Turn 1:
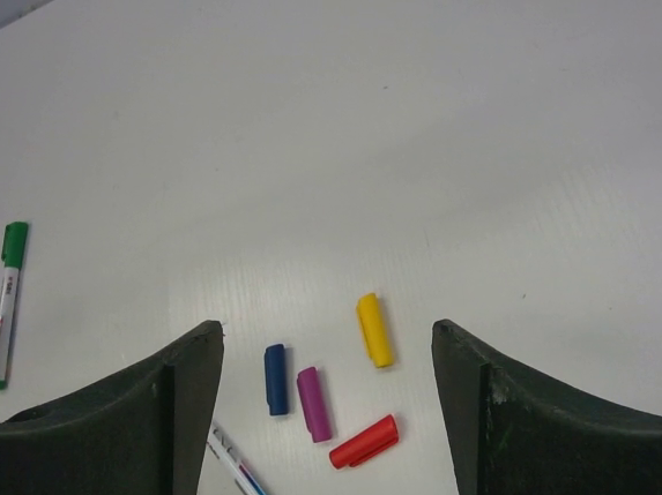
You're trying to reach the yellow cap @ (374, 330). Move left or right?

Right, as far as I can tell.

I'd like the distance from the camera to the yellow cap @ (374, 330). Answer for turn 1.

Estimated at 26cm.

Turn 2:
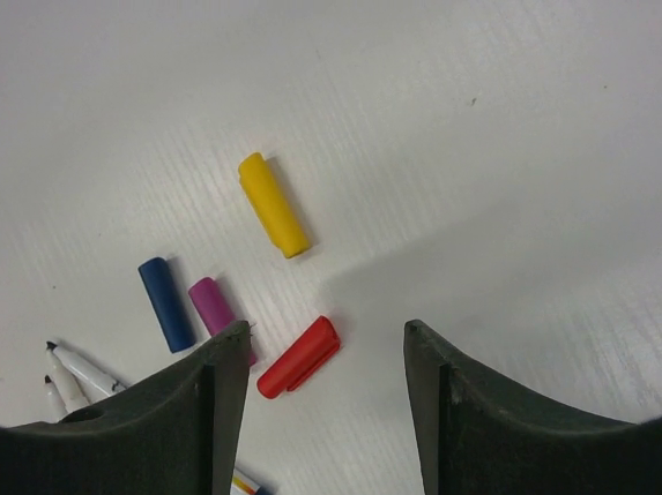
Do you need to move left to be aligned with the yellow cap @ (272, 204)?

yes

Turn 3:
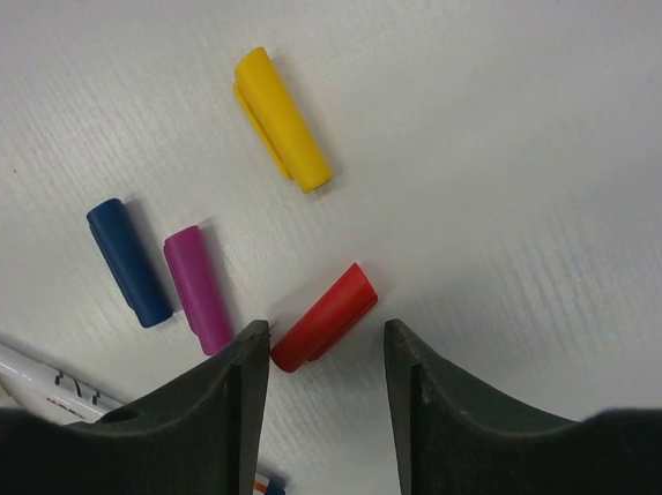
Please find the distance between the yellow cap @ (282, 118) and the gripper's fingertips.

Approximately 7cm.

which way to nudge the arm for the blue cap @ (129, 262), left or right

Pretty sure it's left.

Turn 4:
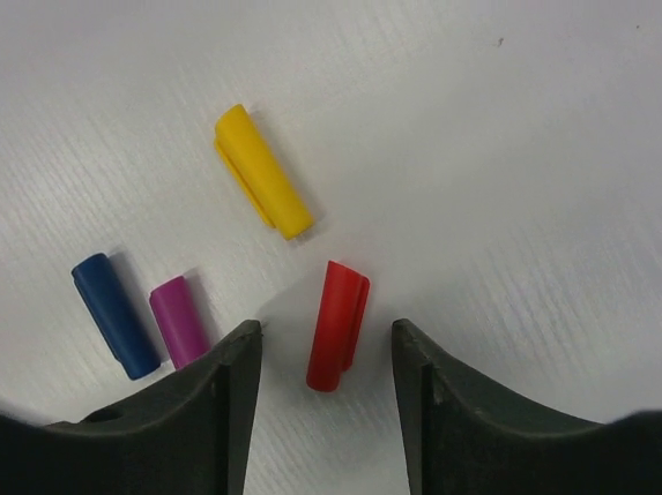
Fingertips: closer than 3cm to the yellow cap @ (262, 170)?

no

